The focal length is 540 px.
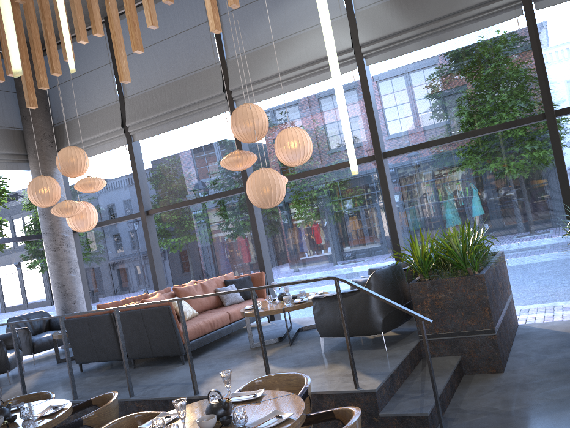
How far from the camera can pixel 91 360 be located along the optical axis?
6.70 metres

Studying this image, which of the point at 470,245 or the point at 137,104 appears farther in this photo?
the point at 137,104

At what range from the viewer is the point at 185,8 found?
8420 mm

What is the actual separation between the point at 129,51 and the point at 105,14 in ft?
2.50

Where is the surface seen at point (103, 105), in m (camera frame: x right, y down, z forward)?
(-3.11, -1.85, 9.30)

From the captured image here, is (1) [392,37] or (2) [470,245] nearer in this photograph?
(2) [470,245]

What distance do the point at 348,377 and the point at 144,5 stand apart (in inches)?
154

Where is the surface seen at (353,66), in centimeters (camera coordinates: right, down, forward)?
(91, -197, 725)

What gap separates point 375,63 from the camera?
711 cm

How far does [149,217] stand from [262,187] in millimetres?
3526

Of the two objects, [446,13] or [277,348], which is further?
[446,13]

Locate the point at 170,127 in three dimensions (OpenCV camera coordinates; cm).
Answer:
(-183, -139, 869)

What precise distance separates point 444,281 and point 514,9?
11.4ft

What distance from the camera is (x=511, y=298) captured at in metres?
6.32

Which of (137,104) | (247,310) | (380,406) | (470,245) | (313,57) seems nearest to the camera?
(380,406)

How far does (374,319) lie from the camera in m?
4.99

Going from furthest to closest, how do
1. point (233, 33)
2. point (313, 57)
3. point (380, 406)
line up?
1. point (233, 33)
2. point (313, 57)
3. point (380, 406)

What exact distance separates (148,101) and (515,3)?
5528mm

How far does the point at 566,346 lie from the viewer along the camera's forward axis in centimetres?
524

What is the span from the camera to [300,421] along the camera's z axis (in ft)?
9.97

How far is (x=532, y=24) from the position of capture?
6210 mm

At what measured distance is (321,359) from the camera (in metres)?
5.14

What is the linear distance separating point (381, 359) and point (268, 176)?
8.25 feet
